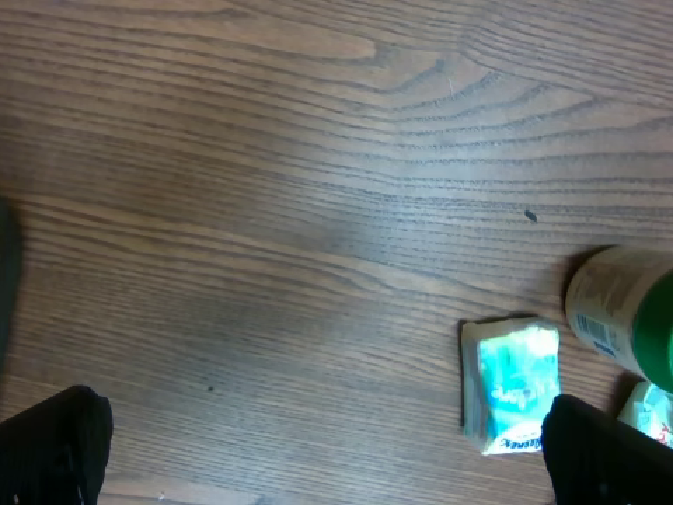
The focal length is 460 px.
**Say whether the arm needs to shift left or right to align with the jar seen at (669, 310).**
Pretty sure it's right.

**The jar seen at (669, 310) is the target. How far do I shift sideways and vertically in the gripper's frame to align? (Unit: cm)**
Go 15.3 centimetres to the right and 3.8 centimetres down.

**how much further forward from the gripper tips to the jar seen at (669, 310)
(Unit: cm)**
Looks like 9.7 centimetres.

